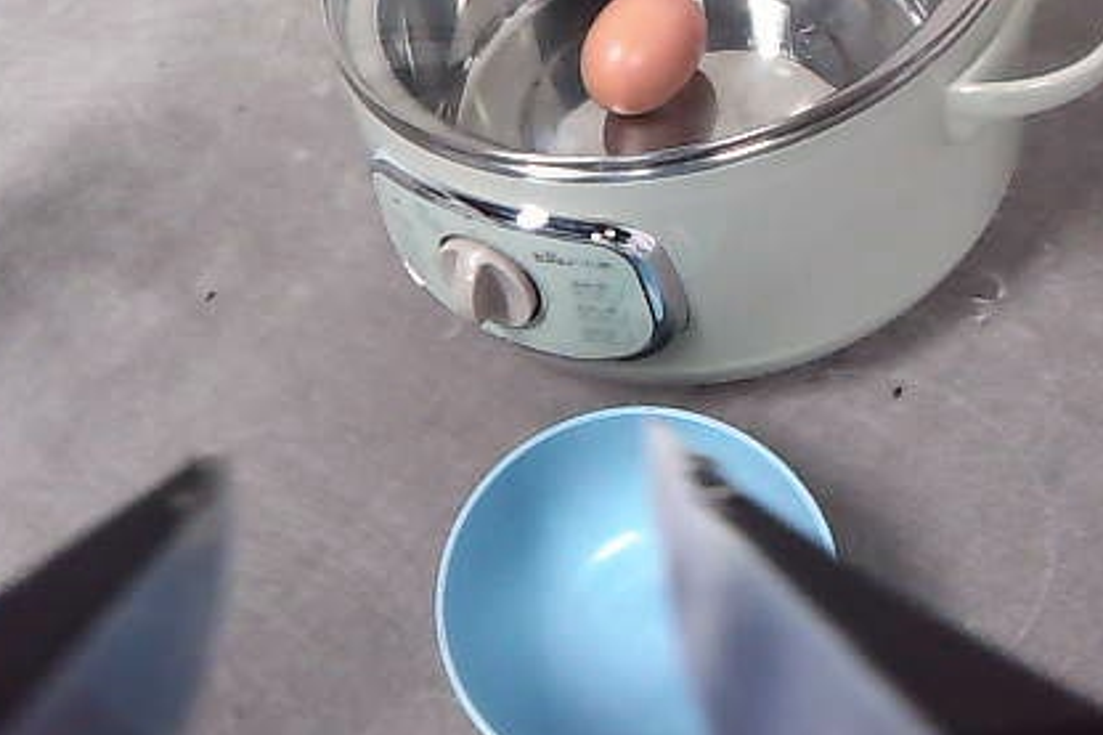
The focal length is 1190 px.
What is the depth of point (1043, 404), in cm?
41.2
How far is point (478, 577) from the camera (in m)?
0.39
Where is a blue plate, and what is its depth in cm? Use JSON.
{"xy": [555, 630], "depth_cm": 39.6}
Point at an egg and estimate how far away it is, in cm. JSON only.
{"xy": [645, 41], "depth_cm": 45.1}
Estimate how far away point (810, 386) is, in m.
0.44
